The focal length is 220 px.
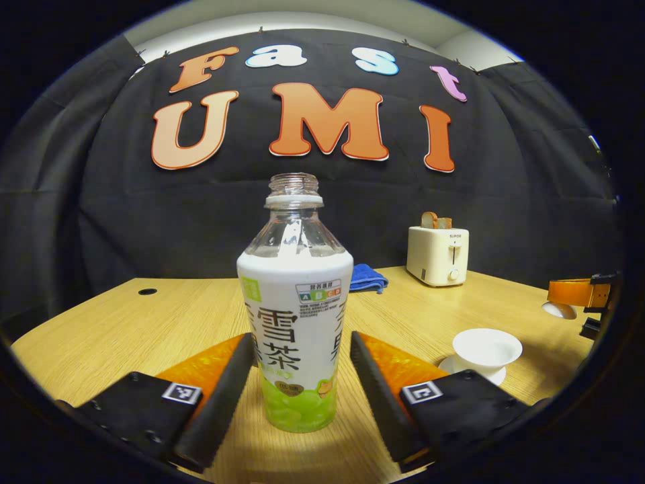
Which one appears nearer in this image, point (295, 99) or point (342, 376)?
point (342, 376)

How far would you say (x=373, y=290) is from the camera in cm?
53.3

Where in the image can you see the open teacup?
(486, 349)

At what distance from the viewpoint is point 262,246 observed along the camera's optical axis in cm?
10.6

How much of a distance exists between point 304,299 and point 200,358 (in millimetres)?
76

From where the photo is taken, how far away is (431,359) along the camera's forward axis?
0.763 feet

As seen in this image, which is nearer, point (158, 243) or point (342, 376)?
point (342, 376)

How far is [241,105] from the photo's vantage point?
20.97 inches

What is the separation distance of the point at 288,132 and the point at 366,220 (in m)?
0.399

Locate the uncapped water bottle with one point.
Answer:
(294, 316)

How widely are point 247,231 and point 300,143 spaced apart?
347 mm

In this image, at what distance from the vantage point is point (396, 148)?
2.081ft

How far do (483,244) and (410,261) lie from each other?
1.094ft

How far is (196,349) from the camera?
25.0 centimetres

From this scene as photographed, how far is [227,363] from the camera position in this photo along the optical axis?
0.093 m

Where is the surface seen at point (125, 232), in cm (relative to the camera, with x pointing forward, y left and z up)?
(50.9, 67.5, 4.3)

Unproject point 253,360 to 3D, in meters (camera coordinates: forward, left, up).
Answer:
(0.128, 0.048, -0.098)

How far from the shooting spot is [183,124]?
1.652 feet

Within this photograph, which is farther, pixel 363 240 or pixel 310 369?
pixel 363 240
